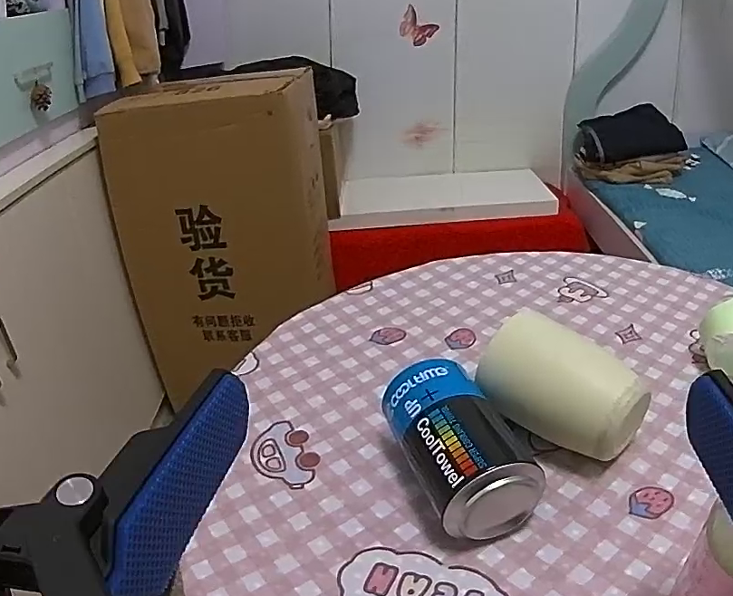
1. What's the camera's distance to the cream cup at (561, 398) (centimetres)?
Roughly 33.3 centimetres from the viewpoint.
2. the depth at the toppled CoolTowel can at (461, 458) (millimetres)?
The camera is 293 millimetres from the toppled CoolTowel can at (461, 458).
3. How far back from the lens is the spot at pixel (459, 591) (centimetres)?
About 28.1 centimetres from the camera.
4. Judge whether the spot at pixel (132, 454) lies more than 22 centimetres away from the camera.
No
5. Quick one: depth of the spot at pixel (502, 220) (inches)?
I'd say 59.0 inches.
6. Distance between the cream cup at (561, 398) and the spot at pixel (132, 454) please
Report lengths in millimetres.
Around 295 millimetres, point to point.
